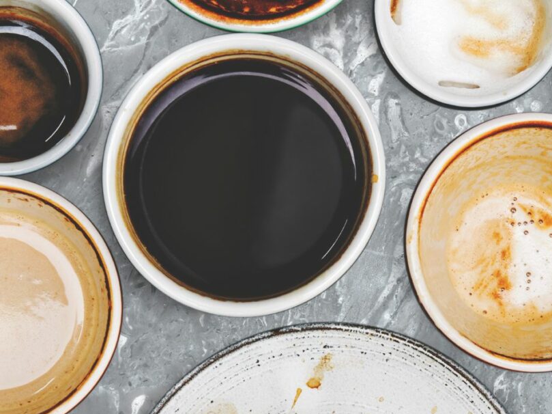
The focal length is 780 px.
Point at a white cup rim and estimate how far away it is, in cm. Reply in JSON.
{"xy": [188, 59], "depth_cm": 26.0}
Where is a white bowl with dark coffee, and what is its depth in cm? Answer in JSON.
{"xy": [243, 175], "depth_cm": 28.2}
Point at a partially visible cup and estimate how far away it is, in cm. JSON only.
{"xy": [537, 251], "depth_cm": 29.8}
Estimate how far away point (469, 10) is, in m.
0.29
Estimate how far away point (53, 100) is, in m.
0.29
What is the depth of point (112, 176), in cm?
25.5
